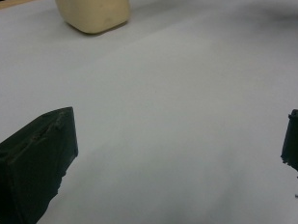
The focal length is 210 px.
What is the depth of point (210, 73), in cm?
23.9
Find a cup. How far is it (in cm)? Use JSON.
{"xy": [93, 11], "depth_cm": 25.9}
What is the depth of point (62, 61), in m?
0.24
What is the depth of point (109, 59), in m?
0.25
